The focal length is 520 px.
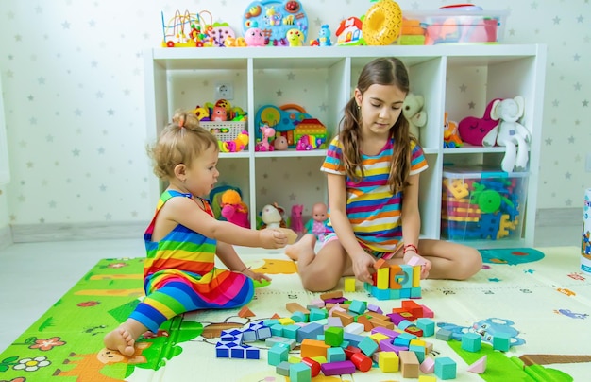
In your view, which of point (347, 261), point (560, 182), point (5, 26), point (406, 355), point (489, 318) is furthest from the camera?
point (560, 182)

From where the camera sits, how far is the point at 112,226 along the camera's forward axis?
7.59ft

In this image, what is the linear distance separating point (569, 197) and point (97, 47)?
2308 mm

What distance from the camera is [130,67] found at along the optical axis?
2227mm

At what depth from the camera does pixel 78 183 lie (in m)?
2.28

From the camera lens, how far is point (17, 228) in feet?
7.32

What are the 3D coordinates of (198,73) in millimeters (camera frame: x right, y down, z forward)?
(-429, -522, 2295)

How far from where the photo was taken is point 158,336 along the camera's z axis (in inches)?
46.4

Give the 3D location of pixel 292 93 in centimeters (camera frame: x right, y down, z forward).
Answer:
(-2, -44, 235)

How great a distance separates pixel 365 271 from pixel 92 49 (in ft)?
5.09

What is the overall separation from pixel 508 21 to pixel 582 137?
679 millimetres

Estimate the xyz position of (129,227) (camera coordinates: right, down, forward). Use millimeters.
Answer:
(-743, 163, 2320)

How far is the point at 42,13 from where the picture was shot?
7.08 ft

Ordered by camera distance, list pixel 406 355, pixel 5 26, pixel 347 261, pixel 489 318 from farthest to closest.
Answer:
pixel 5 26 → pixel 347 261 → pixel 489 318 → pixel 406 355

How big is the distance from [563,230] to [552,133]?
462mm

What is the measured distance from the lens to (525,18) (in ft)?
7.80

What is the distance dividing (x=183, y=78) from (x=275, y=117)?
448 mm

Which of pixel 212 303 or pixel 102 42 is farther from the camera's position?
pixel 102 42

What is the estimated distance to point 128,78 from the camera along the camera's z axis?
2.23 metres

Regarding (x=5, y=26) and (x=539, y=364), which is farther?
(x=5, y=26)

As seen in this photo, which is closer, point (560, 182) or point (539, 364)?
point (539, 364)

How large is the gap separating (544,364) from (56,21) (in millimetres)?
2159

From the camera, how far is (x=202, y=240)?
1308mm
